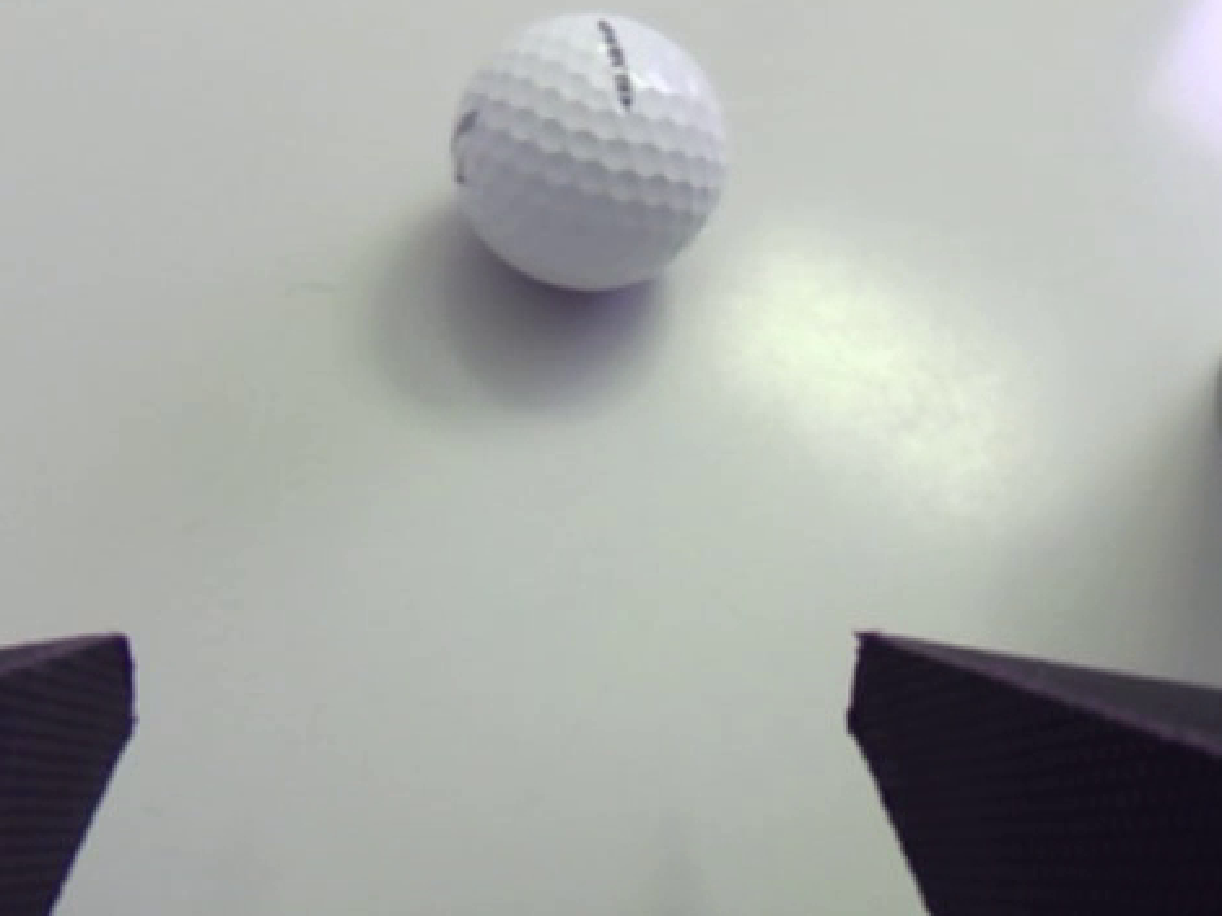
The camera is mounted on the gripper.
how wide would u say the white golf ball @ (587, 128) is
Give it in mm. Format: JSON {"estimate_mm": 41}
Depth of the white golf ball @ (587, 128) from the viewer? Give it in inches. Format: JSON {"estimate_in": 6.4}
